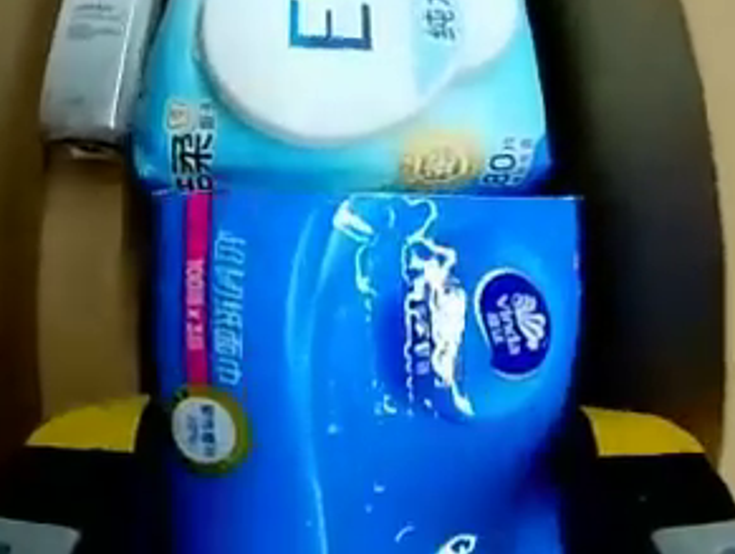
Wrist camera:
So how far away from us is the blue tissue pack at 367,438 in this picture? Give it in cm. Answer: 10.2 centimetres
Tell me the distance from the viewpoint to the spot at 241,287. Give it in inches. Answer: 3.9 inches
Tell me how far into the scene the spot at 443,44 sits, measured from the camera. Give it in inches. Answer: 4.2 inches
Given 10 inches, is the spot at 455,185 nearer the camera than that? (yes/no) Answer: yes
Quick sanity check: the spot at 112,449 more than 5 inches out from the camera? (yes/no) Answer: no
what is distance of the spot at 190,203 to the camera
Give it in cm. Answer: 9.9 centimetres
